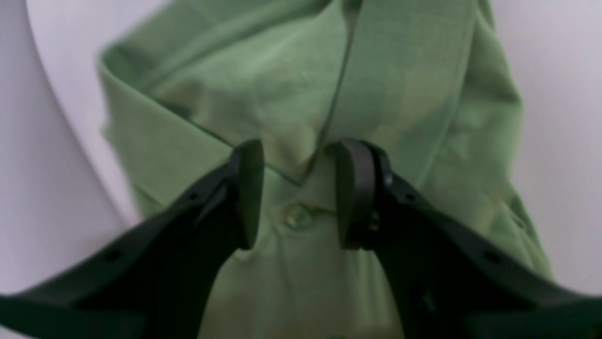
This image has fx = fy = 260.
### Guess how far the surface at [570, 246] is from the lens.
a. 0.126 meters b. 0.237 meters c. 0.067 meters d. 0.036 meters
a

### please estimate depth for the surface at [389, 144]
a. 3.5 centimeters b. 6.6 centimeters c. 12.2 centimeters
c

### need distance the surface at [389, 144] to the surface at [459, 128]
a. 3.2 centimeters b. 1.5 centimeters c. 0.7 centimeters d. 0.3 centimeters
a

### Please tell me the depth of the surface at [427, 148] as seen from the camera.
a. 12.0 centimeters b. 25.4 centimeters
a

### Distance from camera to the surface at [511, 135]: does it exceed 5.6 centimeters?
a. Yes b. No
a

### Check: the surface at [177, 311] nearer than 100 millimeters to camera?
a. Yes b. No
a

